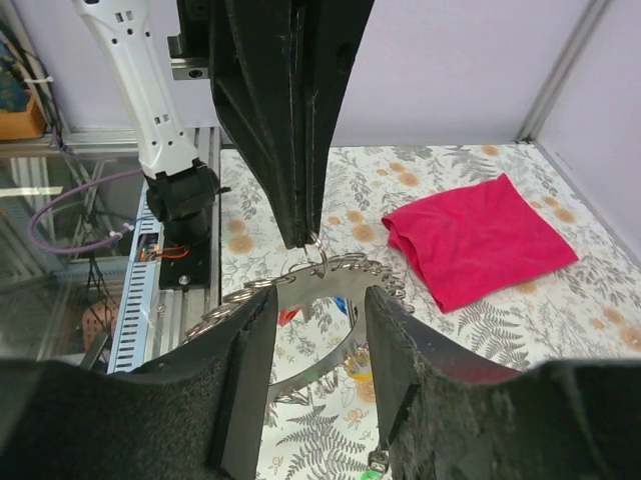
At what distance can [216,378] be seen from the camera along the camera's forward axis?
6.5 centimetres

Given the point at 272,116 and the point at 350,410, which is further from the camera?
the point at 350,410

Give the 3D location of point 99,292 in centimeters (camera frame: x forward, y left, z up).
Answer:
(66.5, 38.3, -8.2)

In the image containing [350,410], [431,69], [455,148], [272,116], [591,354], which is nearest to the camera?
[272,116]

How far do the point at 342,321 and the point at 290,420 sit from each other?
148 millimetres

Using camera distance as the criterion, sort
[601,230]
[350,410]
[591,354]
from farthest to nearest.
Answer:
[601,230] > [591,354] > [350,410]

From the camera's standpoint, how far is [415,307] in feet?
1.875

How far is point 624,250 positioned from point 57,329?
99.2cm

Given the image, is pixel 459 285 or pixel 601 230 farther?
pixel 601 230

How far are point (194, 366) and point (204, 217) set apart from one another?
53.6cm

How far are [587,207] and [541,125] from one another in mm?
255

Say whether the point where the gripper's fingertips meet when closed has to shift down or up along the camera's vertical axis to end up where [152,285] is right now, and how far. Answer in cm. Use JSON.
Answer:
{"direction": "down", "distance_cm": 3.9}

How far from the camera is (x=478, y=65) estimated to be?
2.631 feet

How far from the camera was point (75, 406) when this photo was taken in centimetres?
3.4

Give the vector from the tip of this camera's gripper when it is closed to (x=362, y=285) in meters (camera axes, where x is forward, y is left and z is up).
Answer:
(0.035, -0.018, -0.001)

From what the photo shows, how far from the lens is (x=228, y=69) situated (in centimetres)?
16.0

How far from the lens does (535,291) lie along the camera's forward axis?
0.612 metres

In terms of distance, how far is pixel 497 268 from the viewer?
606 millimetres

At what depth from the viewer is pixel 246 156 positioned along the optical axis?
180 mm

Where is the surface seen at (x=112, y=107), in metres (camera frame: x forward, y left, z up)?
(0.744, 0.405, 0.263)

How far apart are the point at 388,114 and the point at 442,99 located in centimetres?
12.2

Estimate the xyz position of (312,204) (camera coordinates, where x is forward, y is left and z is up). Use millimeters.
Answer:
(163, 5, 17)

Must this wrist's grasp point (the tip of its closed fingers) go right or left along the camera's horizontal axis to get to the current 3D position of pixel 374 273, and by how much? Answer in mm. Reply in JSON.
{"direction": "right", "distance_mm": 24}

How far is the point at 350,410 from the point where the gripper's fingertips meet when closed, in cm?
36.5

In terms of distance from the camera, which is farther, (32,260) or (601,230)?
(601,230)

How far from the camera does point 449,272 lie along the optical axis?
589 millimetres

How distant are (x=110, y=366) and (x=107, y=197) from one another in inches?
12.76
